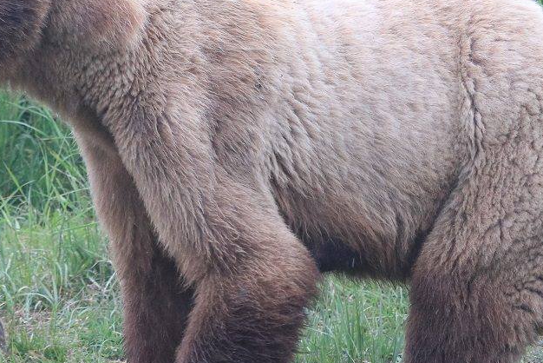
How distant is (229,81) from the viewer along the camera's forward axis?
869cm

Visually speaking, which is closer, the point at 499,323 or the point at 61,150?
the point at 499,323

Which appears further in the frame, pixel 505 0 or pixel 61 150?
pixel 61 150

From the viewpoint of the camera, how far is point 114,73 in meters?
8.72

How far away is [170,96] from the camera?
8.54 meters

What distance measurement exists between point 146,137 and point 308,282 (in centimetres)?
68

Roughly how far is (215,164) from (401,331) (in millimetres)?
3076

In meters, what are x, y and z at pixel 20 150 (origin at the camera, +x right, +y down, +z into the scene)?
(-1.42, -0.17, 15.59)

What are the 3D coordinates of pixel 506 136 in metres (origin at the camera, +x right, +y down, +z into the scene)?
(0.73, -0.14, 8.67)

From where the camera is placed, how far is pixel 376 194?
8.73m

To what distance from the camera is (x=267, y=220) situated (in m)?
8.39

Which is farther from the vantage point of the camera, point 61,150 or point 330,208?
point 61,150

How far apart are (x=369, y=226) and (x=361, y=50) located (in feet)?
1.98

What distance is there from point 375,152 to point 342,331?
2.07 m

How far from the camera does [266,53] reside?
28.8ft

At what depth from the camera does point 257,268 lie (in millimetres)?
8219

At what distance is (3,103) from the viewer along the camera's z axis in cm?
1539

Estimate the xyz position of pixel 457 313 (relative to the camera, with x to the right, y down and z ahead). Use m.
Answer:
(0.56, 0.40, 8.42)

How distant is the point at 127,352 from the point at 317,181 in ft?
3.66

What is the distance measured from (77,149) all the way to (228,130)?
260 inches

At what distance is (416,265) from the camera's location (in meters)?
8.71
